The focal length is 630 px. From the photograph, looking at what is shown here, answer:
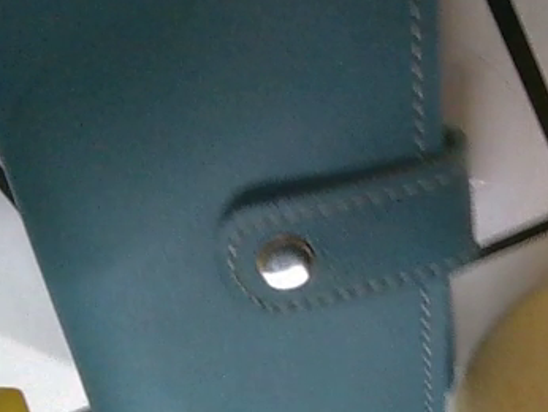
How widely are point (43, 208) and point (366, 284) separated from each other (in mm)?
58

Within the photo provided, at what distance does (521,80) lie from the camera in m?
0.11

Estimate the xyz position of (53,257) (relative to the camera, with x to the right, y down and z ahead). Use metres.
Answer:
(-0.040, 0.009, 0.118)

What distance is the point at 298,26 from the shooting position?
94 millimetres

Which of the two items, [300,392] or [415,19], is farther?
[300,392]

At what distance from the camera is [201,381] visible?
0.414ft

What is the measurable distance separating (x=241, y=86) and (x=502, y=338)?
2.95 inches

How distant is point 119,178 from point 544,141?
0.08 metres

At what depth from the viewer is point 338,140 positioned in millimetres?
100

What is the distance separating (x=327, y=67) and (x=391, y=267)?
0.117 feet

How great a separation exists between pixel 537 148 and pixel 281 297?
5.4 centimetres

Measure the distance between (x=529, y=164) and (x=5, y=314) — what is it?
0.12m

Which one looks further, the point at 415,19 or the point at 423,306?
the point at 423,306

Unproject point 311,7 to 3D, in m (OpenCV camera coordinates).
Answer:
(0.006, -0.030, 0.092)

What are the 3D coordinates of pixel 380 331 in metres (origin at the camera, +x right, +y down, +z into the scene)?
(0.020, 0.023, 0.115)

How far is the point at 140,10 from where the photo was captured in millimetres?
96

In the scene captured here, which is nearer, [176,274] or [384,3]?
[384,3]

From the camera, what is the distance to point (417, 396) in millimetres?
122

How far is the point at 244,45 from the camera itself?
9.7 cm

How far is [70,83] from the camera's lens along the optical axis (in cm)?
10.3

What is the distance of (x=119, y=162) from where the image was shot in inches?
4.28
